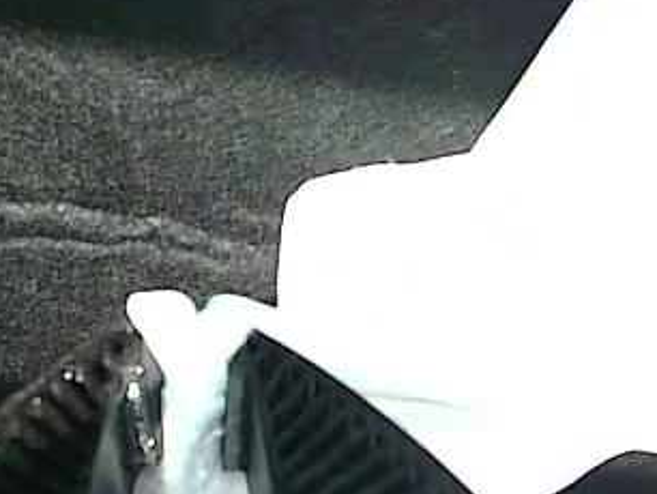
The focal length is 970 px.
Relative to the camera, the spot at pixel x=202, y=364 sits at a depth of 13 cm.
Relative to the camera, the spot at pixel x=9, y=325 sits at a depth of 19 cm.
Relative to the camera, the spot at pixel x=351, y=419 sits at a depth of 11 cm.
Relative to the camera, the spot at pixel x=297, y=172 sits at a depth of 19 cm.
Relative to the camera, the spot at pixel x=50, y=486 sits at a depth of 10 cm.
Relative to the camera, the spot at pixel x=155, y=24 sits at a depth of 18 cm.
